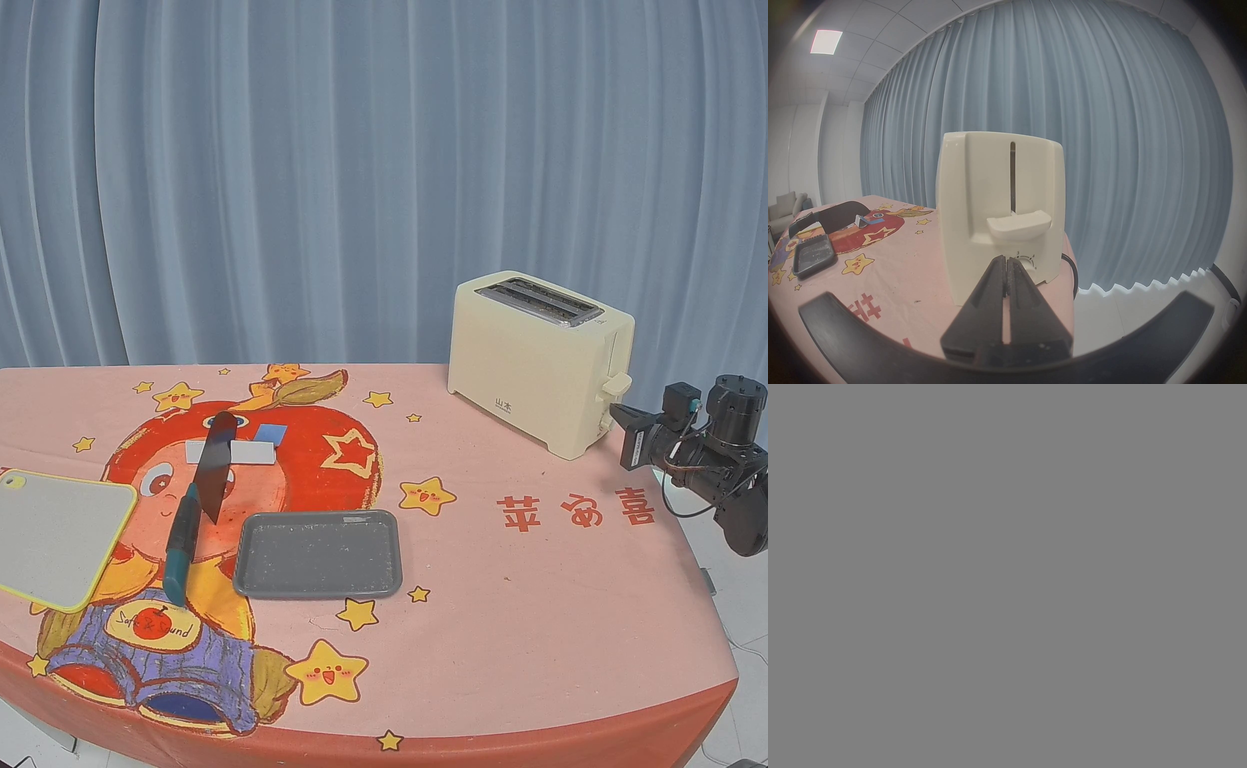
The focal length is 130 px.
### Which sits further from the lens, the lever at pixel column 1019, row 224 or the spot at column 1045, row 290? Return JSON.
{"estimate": "spot at column 1045, row 290"}

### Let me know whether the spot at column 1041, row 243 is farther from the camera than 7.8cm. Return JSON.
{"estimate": true}

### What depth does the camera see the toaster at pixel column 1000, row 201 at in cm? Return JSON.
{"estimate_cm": 9.9}

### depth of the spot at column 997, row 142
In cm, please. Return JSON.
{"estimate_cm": 9.6}

